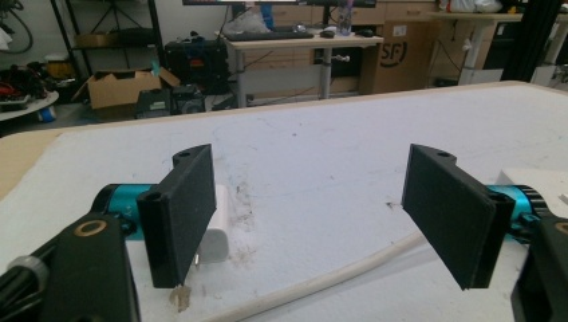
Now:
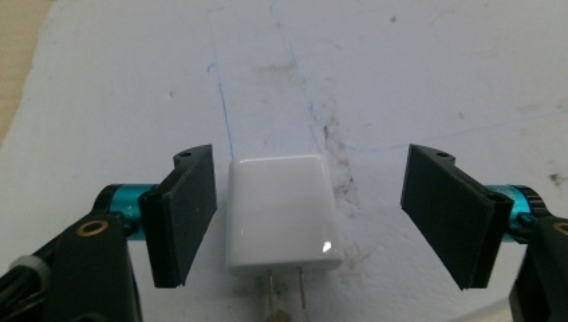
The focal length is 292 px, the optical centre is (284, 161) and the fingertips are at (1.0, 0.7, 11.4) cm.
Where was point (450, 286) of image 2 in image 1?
[311, 264]
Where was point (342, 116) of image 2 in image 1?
[250, 181]
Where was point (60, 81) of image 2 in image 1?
[53, 171]
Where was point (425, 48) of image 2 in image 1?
[313, 147]
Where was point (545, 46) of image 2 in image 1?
[388, 143]
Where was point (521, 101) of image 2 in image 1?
[372, 168]
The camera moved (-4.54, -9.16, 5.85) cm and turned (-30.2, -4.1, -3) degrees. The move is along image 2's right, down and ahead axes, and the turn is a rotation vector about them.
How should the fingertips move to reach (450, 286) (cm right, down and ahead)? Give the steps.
Same point in image 1: (311, 264)
Lens distortion: small
Corrected for the turn = (311, 264) rotated by (30.2, 4.1, 3) degrees = (330, 107)
Shift in y = 107 - 286 = -179 px
Pixels from centre = 107 - 161 = -54 px
Depth = (focal length · move down - pixels from centre · move ahead) / shift = (292 · (-9.16) - (-54) · 5.85) / (-179) = (-2674.72 - (-315.9)) / (-179) = -2358.82 / (-179) = 13.2 cm
Right of the camera ≈ 7.7 cm
Down from the camera ≈ 5.7 cm
From the fingertips = (right, down, depth) - fingertips = (7.7, 5.7, 13.2) - (1.0, 0.7, 11.4) = (6.7, 5.0, 1.8) cm
Is that point where the fingertips would close? no
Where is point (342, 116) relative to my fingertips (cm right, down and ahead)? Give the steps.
Same point in image 1: (250, 181)
Lens distortion: small
Corrected for the turn = (250, 181) rotated by (30.2, 4.1, 3) degrees = (272, 16)
Shift in y = 16 - 116 = -100 px
Pixels from centre = 16 - 161 = -145 px
Depth = (focal length · move down - pixels from centre · move ahead) / shift = (292 · (-9.16) - (-145) · 5.85) / (-100) = (-2674.72 - (-848.25)) / (-100) = -1826.47 / (-100) = 18.3 cm
Right of the camera = (x - centre x) · depth / focal length = (342 - 284) · 18.3 / 292 = 3.6 cm
Down from the camera = (y - centre y) · depth / focal length = (116 - 161) · 18.3 / 292 = -2.8 cm
From the fingertips = (right, down, depth) - fingertips = (3.6, -2.8, 18.3) - (1.0, 0.7, 11.4) = (2.6, -3.5, 6.9) cm
Is that point where the fingertips would close? no
